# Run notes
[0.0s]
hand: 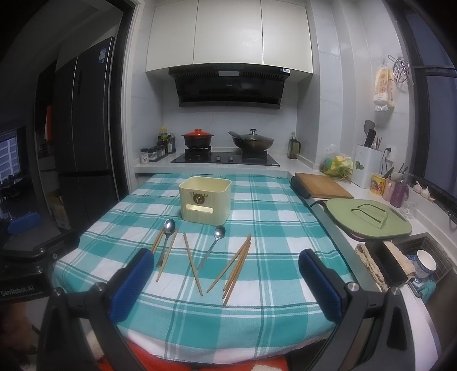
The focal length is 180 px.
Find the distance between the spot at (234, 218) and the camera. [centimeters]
62.7
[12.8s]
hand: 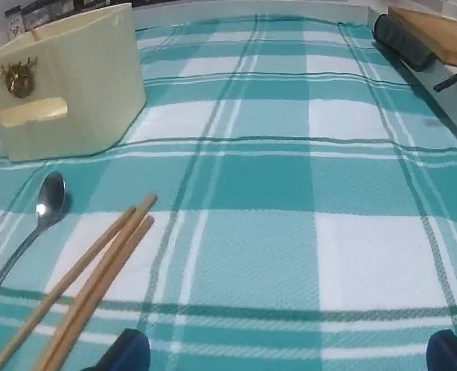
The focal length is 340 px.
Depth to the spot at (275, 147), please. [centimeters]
28.9
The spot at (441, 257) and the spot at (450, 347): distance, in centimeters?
12.3
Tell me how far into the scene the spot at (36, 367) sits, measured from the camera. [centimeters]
14.8
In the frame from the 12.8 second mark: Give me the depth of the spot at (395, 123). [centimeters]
31.4
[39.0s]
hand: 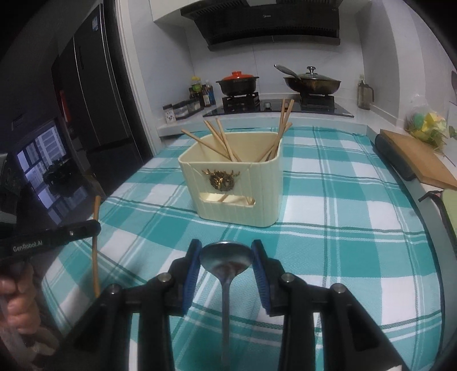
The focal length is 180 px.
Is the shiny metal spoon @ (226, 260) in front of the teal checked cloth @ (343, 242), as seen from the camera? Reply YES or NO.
YES
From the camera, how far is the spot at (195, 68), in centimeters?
107.3
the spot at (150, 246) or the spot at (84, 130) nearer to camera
spot at (150, 246)
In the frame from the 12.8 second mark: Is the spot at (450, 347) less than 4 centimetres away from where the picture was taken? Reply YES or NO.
NO
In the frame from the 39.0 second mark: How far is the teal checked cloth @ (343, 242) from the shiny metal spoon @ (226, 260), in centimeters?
23.2
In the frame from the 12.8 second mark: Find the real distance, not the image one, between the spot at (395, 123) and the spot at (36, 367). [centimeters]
36.7
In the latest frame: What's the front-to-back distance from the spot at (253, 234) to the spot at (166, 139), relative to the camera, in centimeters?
61.3
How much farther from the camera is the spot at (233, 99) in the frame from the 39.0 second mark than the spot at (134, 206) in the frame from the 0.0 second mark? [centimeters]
19.5
